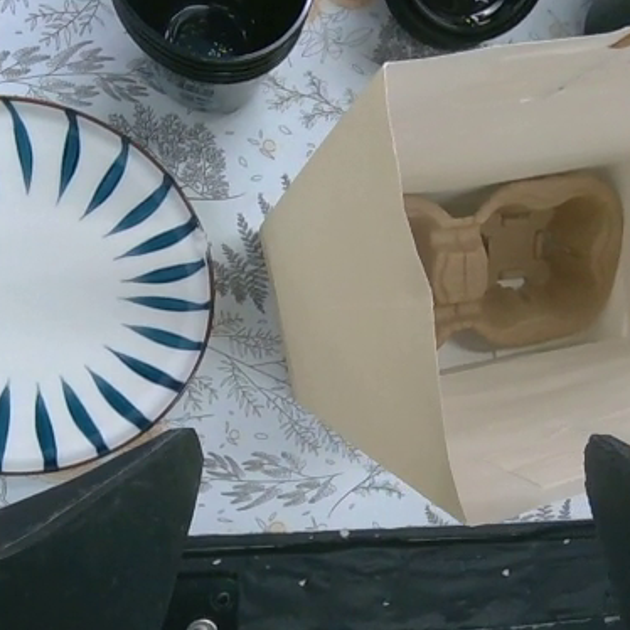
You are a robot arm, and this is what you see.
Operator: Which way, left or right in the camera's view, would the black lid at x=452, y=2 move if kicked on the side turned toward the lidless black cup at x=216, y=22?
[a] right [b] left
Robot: [a] right
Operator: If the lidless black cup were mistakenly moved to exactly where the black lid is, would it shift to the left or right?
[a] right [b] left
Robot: [a] right
